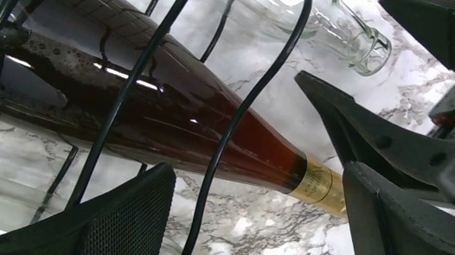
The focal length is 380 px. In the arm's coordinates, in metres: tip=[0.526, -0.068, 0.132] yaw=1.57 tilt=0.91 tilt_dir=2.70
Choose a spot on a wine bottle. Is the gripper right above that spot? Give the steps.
Wine bottle: pixel (47, 79)
Going straight down, the gripper lands at: (217, 154)
Gap right in the picture: about -0.072 m
Gap up in the picture: about 0.035 m
Picture right, in the arm's axes = (cos(yaw), sin(yaw)) = (cos(1.57), sin(1.57)) = (0.001, 1.000)
Picture up, in the arm's axes = (-sin(yaw), cos(yaw)) = (-1.000, 0.001)
Move = gap right * picture right + gap up * picture up = -0.072 * (0.001, 1.000) + 0.035 * (-1.000, 0.001) = (-0.035, -0.072) m
Goal = tip + move = (0.526, -0.068) + (-0.035, -0.072) = (0.491, -0.140) m
Length of the move = sqrt((-0.035)^2 + (-0.072)^2) = 0.080 m
Lined up (within 0.02 m)? 0.080 >= 0.02, so no
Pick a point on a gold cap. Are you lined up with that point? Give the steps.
Gold cap: pixel (319, 191)
Going straight down, the gripper lands at: (217, 154)
Gap right in the picture: about 0.076 m
Gap up in the picture: about -0.032 m
Picture right, in the arm's axes = (cos(yaw), sin(yaw)) = (cos(1.57), sin(1.57)) = (0.001, 1.000)
Picture up, in the arm's axes = (-sin(yaw), cos(yaw)) = (-1.000, 0.001)
Move = gap right * picture right + gap up * picture up = 0.076 * (0.001, 1.000) + (-0.032) * (-1.000, 0.001) = (0.032, 0.076) m
Goal = tip + move = (0.526, -0.068) + (0.032, 0.076) = (0.558, 0.008) m
Length of the move = sqrt(0.032^2 + 0.076^2) = 0.082 m
Lined up (within 0.02 m)? 0.082 >= 0.02, so no
